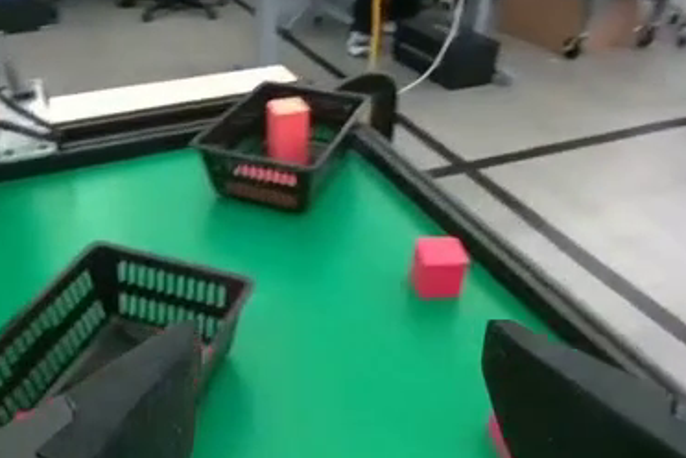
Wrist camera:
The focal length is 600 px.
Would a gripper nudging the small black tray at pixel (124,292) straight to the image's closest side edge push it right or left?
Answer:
Left.
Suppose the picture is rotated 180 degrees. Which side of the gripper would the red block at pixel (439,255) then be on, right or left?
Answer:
Left.
